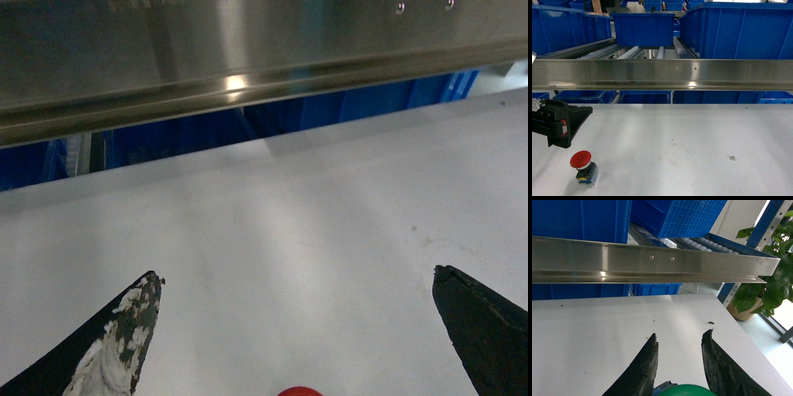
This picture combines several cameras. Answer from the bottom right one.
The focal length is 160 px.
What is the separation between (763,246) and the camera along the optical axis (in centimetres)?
70.8

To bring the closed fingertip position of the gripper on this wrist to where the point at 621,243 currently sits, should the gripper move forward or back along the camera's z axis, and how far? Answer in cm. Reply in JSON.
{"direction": "forward", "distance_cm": 24.4}

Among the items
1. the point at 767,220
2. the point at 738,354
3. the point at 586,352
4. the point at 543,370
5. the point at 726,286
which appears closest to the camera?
the point at 543,370

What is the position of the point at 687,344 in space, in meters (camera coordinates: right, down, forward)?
(0.056, 0.114, 0.420)

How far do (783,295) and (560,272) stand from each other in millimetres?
1434

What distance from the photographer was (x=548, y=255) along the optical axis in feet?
1.013

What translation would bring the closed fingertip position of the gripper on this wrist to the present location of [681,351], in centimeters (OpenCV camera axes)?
(2.8, 10.3, 29.7)

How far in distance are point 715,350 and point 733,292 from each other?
832 millimetres

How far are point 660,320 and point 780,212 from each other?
2.061 ft

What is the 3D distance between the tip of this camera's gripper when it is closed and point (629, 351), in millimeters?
293

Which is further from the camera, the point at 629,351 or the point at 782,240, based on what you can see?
the point at 782,240

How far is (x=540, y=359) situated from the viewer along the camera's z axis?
31.0cm

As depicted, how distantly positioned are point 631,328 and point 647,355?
351 mm

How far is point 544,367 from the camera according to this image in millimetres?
301

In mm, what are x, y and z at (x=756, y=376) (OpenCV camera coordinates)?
(226, 189, 403)

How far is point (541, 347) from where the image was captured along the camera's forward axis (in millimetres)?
327

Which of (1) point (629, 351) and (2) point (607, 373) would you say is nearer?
(2) point (607, 373)

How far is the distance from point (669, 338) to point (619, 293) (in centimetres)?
46.0

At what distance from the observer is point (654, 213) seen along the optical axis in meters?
0.607

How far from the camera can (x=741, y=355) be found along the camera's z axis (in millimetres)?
441

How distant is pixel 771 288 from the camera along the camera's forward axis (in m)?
1.252

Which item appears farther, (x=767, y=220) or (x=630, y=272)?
(x=767, y=220)

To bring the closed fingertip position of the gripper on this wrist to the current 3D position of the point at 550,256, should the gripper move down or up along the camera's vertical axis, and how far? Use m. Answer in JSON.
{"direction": "up", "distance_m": 0.107}

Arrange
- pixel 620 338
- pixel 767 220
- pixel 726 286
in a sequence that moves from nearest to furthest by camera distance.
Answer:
pixel 620 338, pixel 767 220, pixel 726 286

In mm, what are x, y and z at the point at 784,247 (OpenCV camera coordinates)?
(819, -365, 1123)

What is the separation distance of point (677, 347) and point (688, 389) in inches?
13.80

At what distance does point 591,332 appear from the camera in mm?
378
